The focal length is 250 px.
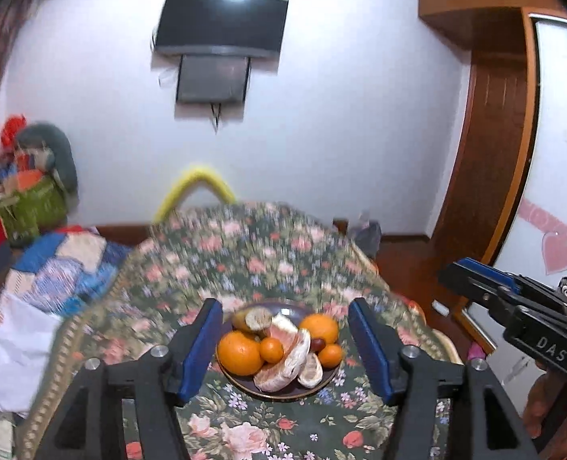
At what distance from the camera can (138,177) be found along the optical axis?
133.1 centimetres

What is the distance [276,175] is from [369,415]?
1489 millimetres

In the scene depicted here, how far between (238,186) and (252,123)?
16.21 inches

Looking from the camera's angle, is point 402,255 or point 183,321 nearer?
point 183,321

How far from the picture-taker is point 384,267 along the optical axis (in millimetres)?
1790

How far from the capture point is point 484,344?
934 millimetres

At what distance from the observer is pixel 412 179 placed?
6.296 feet

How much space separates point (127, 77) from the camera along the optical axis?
1032 mm

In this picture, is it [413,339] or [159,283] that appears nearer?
[413,339]

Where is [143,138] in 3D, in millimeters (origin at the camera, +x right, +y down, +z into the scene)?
(-836, -559, 1241)

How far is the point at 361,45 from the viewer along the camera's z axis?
1.291 m

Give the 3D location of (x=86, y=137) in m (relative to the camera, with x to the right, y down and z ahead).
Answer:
(-1.228, -0.592, 1.094)

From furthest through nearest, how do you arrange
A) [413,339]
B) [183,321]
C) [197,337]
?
[413,339]
[183,321]
[197,337]

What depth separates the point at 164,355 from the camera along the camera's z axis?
73 mm

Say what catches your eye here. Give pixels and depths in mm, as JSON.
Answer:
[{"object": "dark grape", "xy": [318, 344], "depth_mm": 322}, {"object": "floral tablecloth", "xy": [245, 442], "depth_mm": 207}, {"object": "brownish fruit", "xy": [251, 319], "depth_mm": 298}]

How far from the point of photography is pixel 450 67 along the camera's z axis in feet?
4.845

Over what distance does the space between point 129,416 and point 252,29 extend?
1631mm

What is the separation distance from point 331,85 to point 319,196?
2.616 ft
